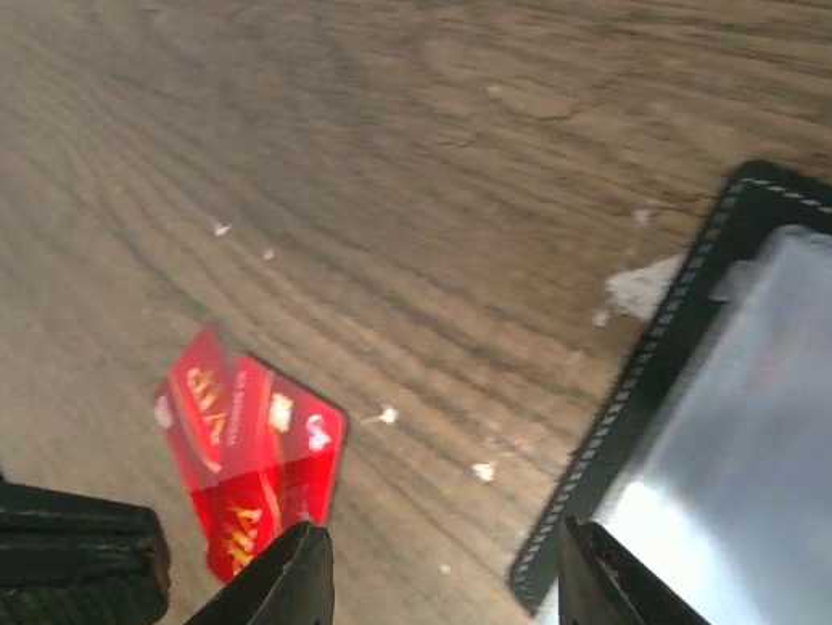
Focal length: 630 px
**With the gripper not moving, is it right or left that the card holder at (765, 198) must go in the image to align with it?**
left

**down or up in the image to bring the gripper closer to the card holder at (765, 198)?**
up

